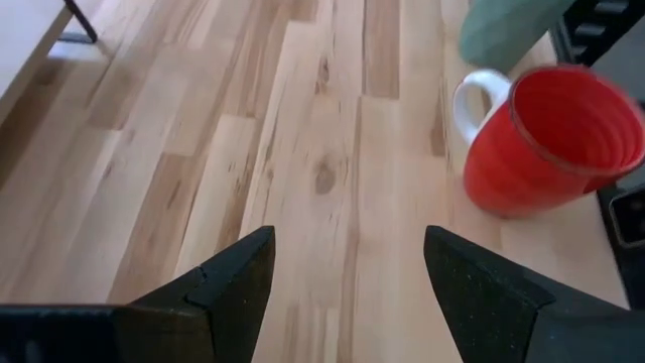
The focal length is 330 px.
Query: After applying np.flipud to the image, which would appear higher, the round red ceramic mug or the white handle?
Result: the round red ceramic mug
Query: Which side edge, left or right, could the round red ceramic mug reach only after the longer sideways trip?
Result: left
Query: With y measured upward from the image's bottom edge, which of the round red ceramic mug or the white handle comes first when sorting by y descending?
Result: the white handle
Query: If a marble started at the round red ceramic mug and rolled straight toward the right edge of the photo, would it cross the photo's centre line?
Result: no
